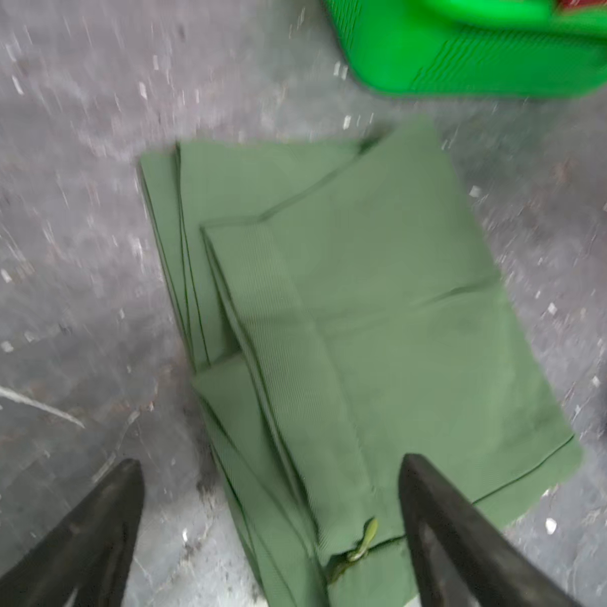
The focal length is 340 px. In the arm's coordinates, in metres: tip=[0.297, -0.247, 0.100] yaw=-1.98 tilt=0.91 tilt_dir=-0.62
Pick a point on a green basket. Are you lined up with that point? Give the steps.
Green basket: at (419, 47)
Spot straight below the gripper: (232, 468)
Error right in the image ≈ 0.113 m
Error up in the image ≈ 0.250 m
Image right, in the arm's axes = (cos(yaw), sin(yaw)) = (cos(-1.98), sin(-1.98)) = (-0.398, -0.917)
Image up, in the arm's axes = (-sin(yaw), cos(yaw)) = (0.917, -0.398)
Move = error right * image right + error up * image up = 0.113 * (-0.398, -0.917) + 0.250 * (0.917, -0.398) = (0.184, -0.203) m
Target = tip + move = (0.297, -0.247) + (0.184, -0.203) = (0.481, -0.450) m
Length of the move = sqrt(0.184^2 + (-0.203)^2) = 0.274 m
Lined up (within 0.02 m)? 0.274 >= 0.02, so no
